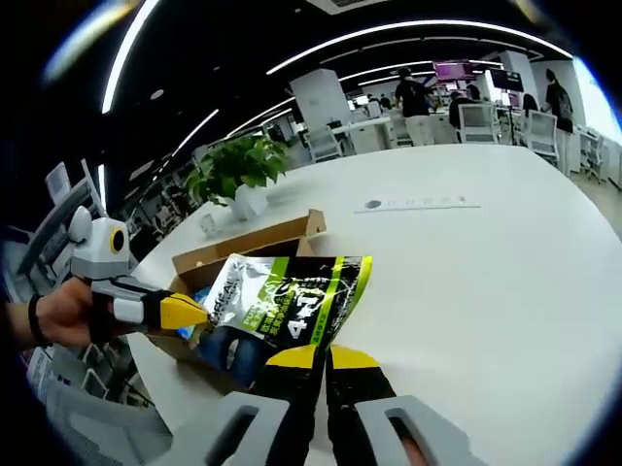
Tell me the distance from the camera to the white table at [466, 252]. Roughly is fine. Answer in a sentence.
Along the camera's viewing axis, the white table at [466, 252] is 10 inches out.
Give me the depth of the spot at [418, 313]. Roughly is fine. Answer in a sentence.
From the viewpoint of this photo, the spot at [418, 313] is 9 inches away.
Estimate, in the real 3D scene, the distance from the white table at [466, 252] to the spot at [418, 313]. Roughly is fine. Reply in plain English.
Straight-line distance, the white table at [466, 252] to the spot at [418, 313]: 5 inches.
The spot at [330, 152] vs the spot at [415, 131]: is the first one nearer the camera? True or false?
False.
dist the spot at [369, 236] to the spot at [491, 290]? Roughly is fine. Answer in a sentence.
The Euclidean distance from the spot at [369, 236] to the spot at [491, 290] measures 9 inches.
In this photo, does the spot at [454, 346] lie less than 10 inches from the point the shot was taken from? True or false?
True.
i need the depth for the spot at [369, 236]
Roughly is fine. Answer in a sentence.
In this image, the depth of the spot at [369, 236] is roughly 15 inches.
